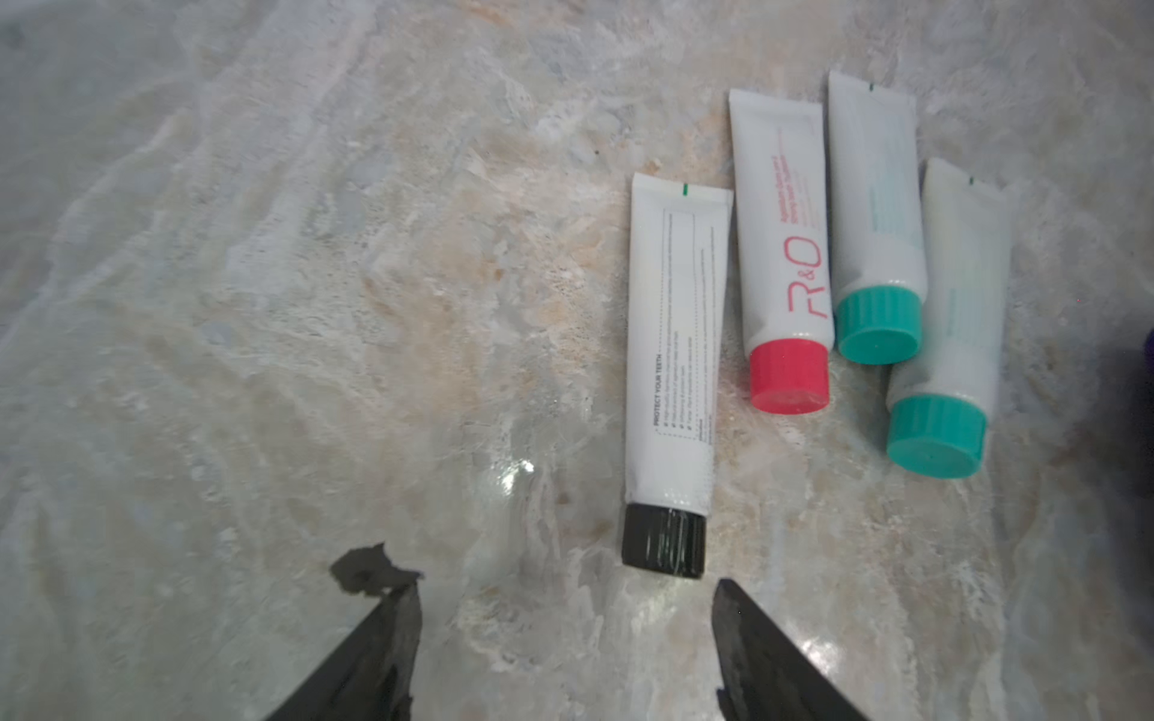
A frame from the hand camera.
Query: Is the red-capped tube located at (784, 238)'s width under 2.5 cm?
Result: no
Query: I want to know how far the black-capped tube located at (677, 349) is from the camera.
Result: around 15.5 cm
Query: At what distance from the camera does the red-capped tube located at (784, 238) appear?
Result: around 16.8 cm
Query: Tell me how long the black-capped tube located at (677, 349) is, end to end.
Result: around 15.1 cm
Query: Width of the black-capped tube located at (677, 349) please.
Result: around 3.5 cm
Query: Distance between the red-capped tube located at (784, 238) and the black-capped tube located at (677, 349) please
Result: around 6.6 cm
